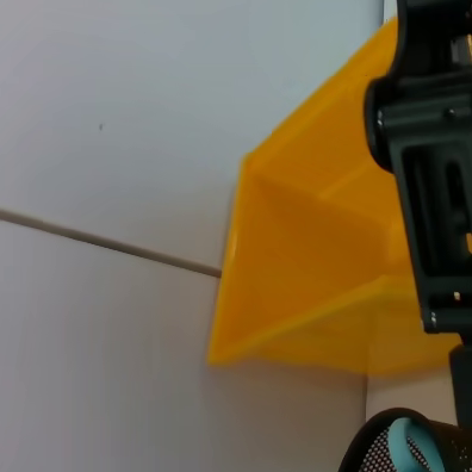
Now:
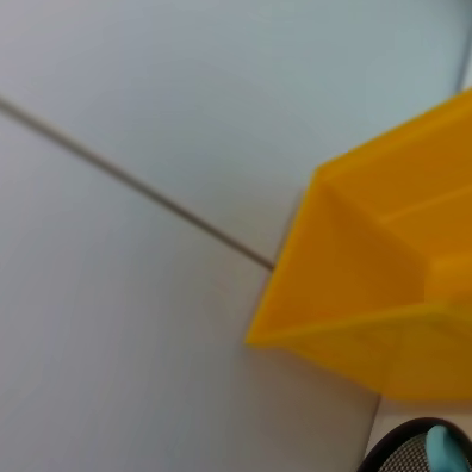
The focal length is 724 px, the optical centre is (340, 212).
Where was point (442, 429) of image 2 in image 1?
[404, 421]
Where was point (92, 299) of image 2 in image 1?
[32, 361]
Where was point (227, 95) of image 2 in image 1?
[128, 107]
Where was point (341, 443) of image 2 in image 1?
[338, 432]
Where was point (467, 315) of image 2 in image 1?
[405, 290]
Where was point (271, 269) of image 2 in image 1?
[218, 278]
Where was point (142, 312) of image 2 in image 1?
[90, 360]
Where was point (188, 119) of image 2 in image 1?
[92, 144]
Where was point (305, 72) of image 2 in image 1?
[209, 60]
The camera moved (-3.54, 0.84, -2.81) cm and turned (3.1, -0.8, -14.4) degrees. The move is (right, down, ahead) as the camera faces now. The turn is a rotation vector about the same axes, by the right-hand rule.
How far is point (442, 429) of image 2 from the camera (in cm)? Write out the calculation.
Match in image 1: (404, 421)
Lens distortion: small
Corrected for the turn = (404, 421) rotated by (-3.1, 0.8, 14.4) degrees = (355, 475)
Parallax in x = 355 - 442 = -87 px
Pixels from centre = 355 - 340 = 15 px
Depth = (focal length * move right - pixels from centre * move ahead) / parallax = (724 * (-3.54) - 15 * (-2.81)) / (-87) = (-2562.96 - (-42.15)) / (-87) = -2520.81 / (-87) = 29.0 cm
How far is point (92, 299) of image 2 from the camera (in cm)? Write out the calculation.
Match in image 1: (32, 361)
Lens distortion: small
Corrected for the turn = (32, 361) rotated by (-3.1, 0.8, 14.4) degrees = (9, 320)
Parallax in x = 9 - 92 = -83 px
Pixels from centre = 9 - 340 = -331 px
Depth = (focal length * move right - pixels from centre * move ahead) / parallax = (724 * (-3.54) - (-331) * (-2.81)) / (-83) = (-2562.96 - 930.11) / (-83) = -3493.07 / (-83) = 42.1 cm
